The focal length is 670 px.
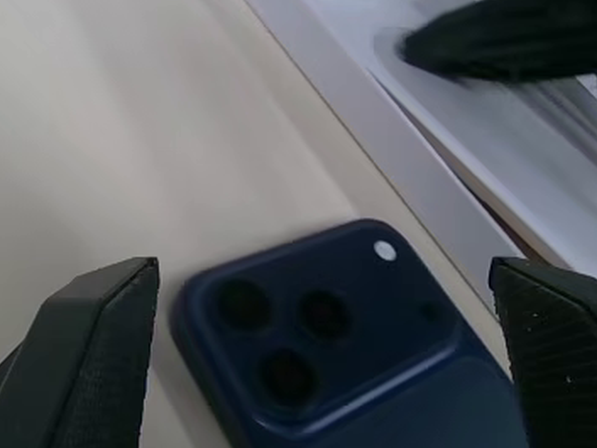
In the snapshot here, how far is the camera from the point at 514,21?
0.788ft

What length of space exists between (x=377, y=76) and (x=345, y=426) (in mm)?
134

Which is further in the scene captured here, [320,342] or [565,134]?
[565,134]

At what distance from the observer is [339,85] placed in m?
0.222

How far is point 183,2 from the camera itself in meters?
0.223

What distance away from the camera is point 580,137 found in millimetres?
262

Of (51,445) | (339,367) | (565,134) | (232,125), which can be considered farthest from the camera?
(565,134)

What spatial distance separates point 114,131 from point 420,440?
0.112m

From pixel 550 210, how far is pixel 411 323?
3.26 inches

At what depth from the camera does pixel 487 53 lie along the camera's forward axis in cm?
24.6

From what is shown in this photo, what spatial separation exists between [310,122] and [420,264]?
2.35 inches

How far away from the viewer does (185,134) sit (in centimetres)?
19.0

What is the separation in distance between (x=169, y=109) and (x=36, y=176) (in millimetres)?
48

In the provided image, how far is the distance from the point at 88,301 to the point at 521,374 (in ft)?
0.204

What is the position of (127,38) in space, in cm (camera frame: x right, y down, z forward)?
(-5.3, -5.7, 20.2)

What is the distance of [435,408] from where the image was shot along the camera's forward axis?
0.540 ft

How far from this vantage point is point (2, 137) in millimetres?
162

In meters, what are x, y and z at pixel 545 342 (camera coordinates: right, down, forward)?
(0.032, 0.015, 0.087)

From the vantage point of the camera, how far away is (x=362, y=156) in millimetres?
218

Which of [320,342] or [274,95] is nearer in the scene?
[320,342]

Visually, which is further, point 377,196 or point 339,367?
point 377,196

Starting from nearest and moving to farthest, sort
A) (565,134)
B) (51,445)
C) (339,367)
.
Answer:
(51,445) < (339,367) < (565,134)

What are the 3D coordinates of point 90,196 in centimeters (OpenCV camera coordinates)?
(-5.2, -0.7, 16.3)
